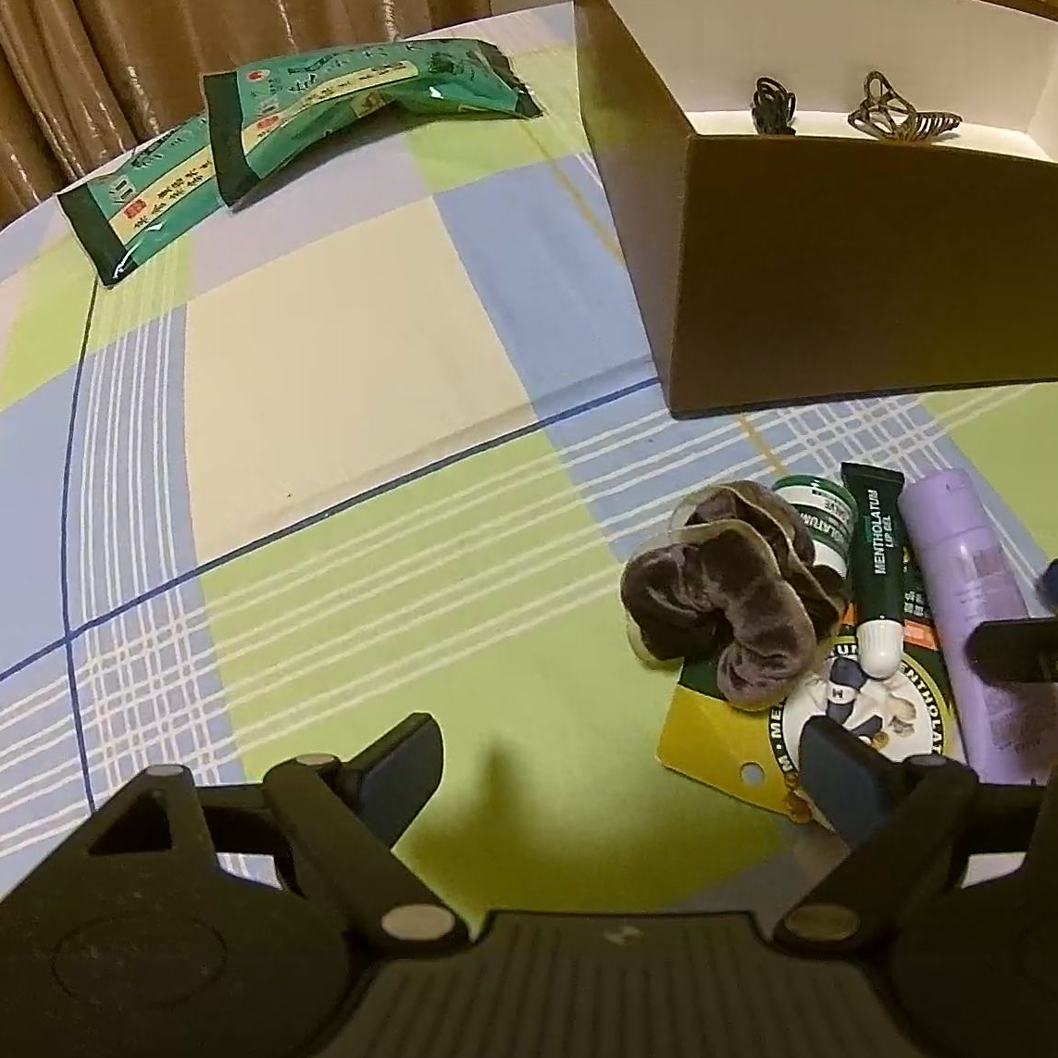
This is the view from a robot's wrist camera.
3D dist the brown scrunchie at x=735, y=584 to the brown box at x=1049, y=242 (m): 0.157
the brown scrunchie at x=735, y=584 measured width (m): 0.047
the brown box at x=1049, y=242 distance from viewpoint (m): 0.176
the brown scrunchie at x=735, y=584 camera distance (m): 0.158
